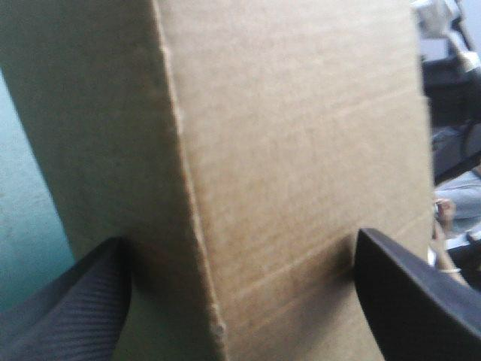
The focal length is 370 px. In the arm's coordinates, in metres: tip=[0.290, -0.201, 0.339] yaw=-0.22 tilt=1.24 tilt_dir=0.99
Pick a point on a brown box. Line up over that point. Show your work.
Brown box: at (231, 135)
Spot straight below the gripper: (242, 259)
Offset right in the image ≈ -0.034 m
Offset up in the image ≈ 0.010 m
Image right, in the arm's axes = (cos(yaw), sin(yaw)) = (cos(-0.22), sin(-0.22)) = (0.976, -0.218)
Image up, in the arm's axes = (-sin(yaw), cos(yaw)) = (0.218, 0.976)
Move = offset right × image right + offset up × image up = -0.034 × (0.976, -0.218) + 0.010 × (0.218, 0.976) = (-0.031, 0.017) m
Target = tip + move = (0.290, -0.201) + (-0.031, 0.017) = (0.259, -0.184) m
Length of the move = √((-0.031)² + 0.017²) = 0.035 m
Lined up before the move (within 0.02 m)? 0.035 ≥ 0.02, so no
